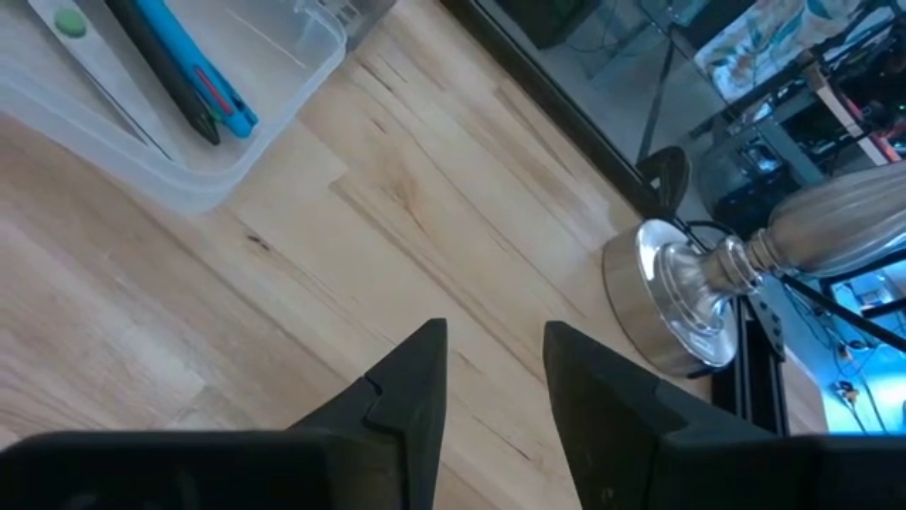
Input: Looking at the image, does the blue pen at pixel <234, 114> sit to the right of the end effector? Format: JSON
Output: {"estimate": false}
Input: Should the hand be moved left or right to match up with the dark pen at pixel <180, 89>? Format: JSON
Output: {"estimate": "left"}
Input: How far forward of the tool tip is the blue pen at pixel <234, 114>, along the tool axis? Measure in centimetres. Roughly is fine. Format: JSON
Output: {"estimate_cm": 12}
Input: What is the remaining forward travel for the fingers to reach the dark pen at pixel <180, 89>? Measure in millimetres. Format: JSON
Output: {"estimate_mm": 121}
